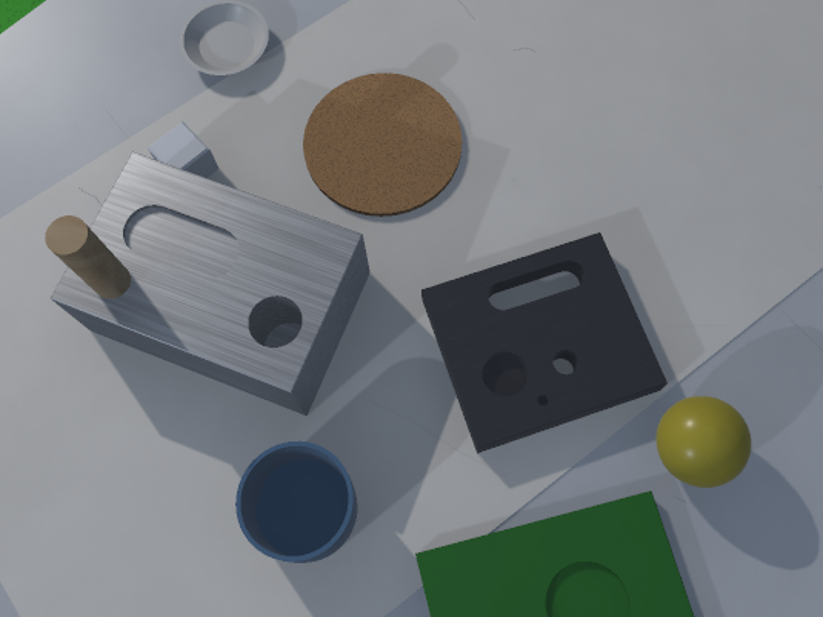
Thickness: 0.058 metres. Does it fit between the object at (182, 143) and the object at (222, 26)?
No
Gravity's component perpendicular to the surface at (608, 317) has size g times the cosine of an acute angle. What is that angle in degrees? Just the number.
0
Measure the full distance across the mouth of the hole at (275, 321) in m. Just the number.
0.025
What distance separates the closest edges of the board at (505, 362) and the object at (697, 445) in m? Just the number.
0.011
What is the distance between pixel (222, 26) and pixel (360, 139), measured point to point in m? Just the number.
0.114
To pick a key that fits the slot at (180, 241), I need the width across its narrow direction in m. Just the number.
0.027
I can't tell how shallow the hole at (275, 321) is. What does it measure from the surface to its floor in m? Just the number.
0.042
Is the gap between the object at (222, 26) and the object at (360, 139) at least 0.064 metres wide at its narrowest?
No
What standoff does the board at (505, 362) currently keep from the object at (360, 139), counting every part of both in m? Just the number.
0.050
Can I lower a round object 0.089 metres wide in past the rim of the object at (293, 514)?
No
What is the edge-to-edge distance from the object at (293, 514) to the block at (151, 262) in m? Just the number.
0.019
